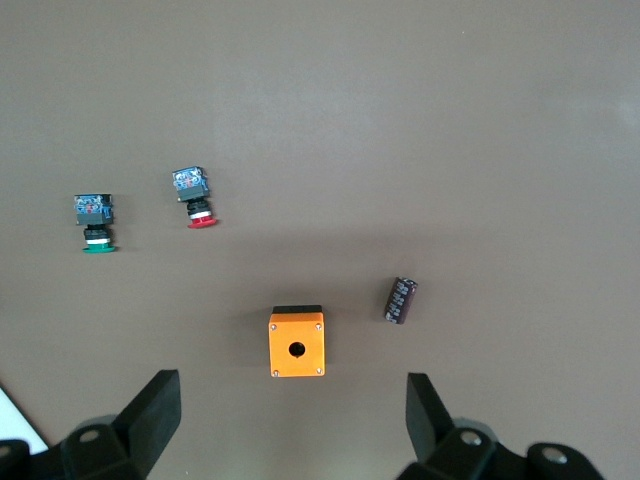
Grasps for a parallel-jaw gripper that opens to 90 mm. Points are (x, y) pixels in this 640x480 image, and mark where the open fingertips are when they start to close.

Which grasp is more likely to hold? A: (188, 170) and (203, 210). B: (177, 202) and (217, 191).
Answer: B

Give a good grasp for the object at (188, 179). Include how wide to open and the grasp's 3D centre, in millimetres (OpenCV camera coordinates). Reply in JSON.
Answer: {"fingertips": [[176, 210], [222, 183]], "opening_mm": 73, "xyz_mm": [-167, -60, 523]}

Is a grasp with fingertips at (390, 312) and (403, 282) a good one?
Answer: No

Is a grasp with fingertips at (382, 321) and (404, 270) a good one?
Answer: Yes

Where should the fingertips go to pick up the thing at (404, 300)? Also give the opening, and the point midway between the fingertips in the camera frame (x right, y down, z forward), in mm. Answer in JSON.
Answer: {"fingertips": [[383, 293], [413, 302]], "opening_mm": 47, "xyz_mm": [110, 82, 561]}

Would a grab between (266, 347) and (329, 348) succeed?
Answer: Yes

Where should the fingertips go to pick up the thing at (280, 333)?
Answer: [[264, 340], [329, 338]]

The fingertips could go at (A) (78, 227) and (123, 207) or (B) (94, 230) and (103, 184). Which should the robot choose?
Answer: A

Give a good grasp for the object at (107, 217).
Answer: [[70, 221], [129, 221]]

